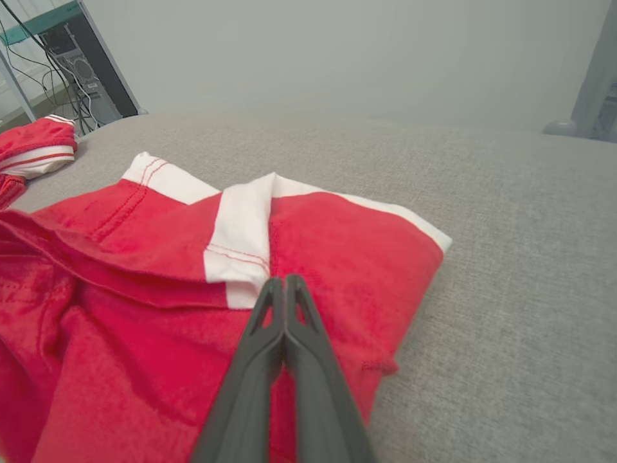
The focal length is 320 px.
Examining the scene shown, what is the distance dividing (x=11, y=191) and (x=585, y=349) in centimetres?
50.3

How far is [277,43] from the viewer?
599 mm

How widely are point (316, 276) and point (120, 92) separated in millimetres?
1566

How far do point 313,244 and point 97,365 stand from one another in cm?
8.7

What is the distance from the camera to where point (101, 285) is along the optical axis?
4.28 inches

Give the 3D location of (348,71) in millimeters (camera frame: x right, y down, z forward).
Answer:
(67, -273, 573)

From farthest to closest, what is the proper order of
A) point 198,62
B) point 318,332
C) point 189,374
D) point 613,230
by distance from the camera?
1. point 198,62
2. point 613,230
3. point 189,374
4. point 318,332

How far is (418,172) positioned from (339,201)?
109mm

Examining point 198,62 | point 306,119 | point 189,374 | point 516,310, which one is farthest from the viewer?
point 198,62

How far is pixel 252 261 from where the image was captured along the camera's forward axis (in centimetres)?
11.1

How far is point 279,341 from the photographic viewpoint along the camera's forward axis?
77mm

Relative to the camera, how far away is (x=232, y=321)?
10.4 centimetres

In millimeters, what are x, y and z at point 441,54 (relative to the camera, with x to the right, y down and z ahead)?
(192, -257, 496)

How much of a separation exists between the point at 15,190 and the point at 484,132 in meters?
0.485

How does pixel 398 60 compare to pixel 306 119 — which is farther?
pixel 398 60

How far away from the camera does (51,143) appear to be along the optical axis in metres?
0.357

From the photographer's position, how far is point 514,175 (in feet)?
0.698

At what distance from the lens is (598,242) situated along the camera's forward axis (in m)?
0.161

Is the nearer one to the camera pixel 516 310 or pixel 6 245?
pixel 6 245

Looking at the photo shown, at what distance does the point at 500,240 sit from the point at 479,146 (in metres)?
0.106

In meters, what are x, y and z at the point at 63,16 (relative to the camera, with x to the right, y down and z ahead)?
(-0.873, -0.772, 1.079)

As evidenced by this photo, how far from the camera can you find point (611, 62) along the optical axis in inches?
16.48

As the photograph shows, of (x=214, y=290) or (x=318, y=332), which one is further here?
(x=214, y=290)
